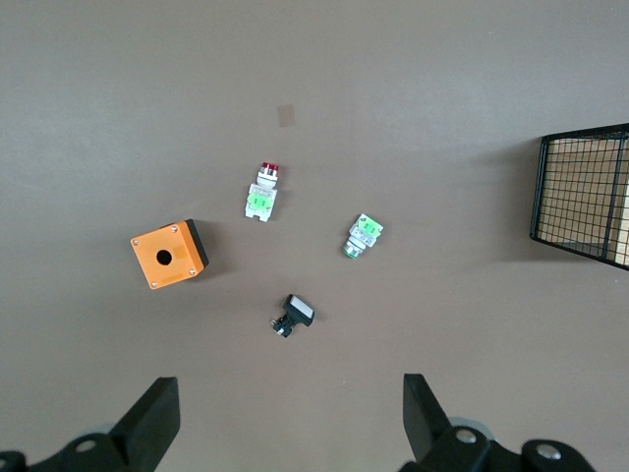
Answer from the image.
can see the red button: True
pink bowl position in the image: Pink bowl not found
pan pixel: No pan in view
